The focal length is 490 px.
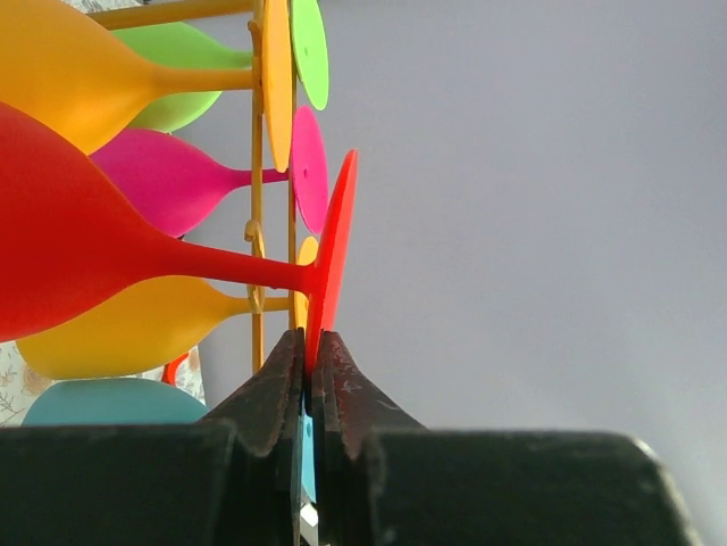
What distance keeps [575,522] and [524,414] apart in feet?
2.918

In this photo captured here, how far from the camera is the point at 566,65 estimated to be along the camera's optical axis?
29.41 inches

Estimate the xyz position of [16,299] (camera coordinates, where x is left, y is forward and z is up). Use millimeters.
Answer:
(75, 99, -6)

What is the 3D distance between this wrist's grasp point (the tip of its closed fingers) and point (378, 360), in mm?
722

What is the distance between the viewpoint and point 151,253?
11.2cm

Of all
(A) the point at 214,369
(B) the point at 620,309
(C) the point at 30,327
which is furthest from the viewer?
(A) the point at 214,369

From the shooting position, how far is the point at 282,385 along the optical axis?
0.309 feet

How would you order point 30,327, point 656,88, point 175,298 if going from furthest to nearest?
point 656,88
point 175,298
point 30,327

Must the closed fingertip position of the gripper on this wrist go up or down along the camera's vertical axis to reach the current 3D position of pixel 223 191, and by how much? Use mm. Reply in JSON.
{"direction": "up", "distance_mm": 71}

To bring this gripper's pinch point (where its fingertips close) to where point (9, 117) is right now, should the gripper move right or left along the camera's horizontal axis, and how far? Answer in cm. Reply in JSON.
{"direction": "left", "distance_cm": 6.3}

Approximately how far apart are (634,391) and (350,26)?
74.0 centimetres

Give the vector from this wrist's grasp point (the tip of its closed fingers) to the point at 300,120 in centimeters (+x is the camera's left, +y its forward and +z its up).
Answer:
(2.2, 13.3, 10.9)

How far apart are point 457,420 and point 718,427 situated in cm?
40.7

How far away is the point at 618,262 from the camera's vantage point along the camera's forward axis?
2.597 ft

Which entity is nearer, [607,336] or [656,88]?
[656,88]

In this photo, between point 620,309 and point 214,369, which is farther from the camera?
point 214,369

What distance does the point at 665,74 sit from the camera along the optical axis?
738 millimetres

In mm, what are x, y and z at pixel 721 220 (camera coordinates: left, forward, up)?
(-528, 766, 78)

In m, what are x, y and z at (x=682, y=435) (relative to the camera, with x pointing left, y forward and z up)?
(-0.516, 0.832, -0.264)

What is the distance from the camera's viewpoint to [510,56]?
0.751 meters

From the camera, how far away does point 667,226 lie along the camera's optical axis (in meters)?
0.775

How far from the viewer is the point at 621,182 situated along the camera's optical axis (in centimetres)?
77.0

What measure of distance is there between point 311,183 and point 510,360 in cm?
63.4

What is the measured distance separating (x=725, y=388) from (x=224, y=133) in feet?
2.969

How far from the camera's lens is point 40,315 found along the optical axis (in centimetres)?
10.4

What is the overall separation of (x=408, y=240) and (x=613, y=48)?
404mm

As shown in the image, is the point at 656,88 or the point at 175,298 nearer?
the point at 175,298
